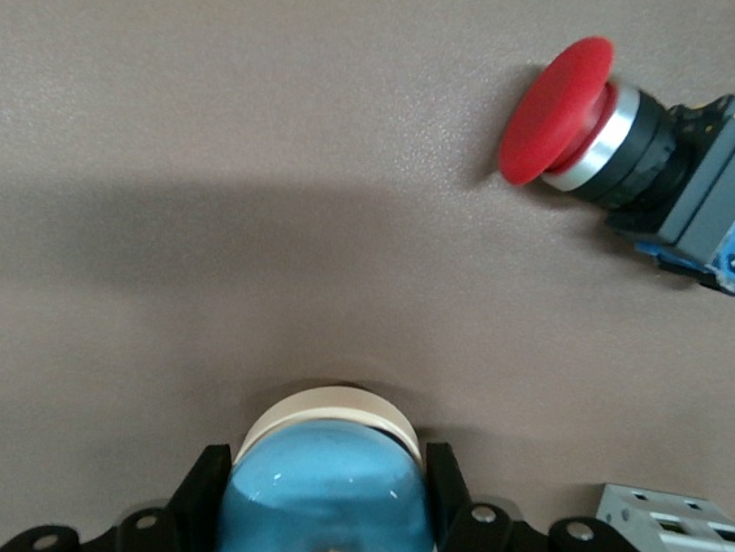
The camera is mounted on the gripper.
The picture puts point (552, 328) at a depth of 154mm.
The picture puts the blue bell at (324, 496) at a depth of 121mm.
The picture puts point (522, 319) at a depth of 153mm.
